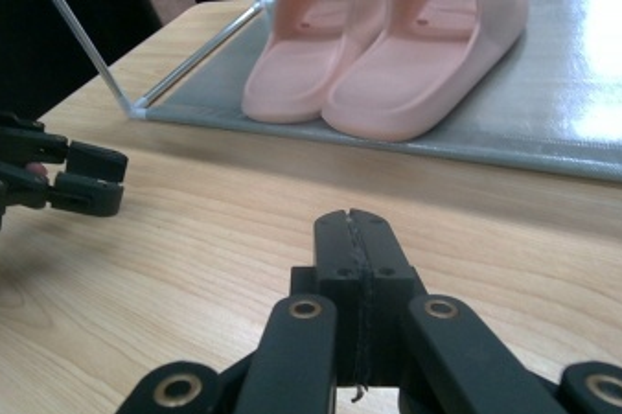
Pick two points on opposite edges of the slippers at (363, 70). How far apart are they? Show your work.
True size ~ 19.6 cm
Endpoints: (251, 70), (488, 70)
Size in the image = 488 - 251 = 237 px
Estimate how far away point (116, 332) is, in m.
0.246
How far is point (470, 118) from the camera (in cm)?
29.1
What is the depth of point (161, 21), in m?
1.439
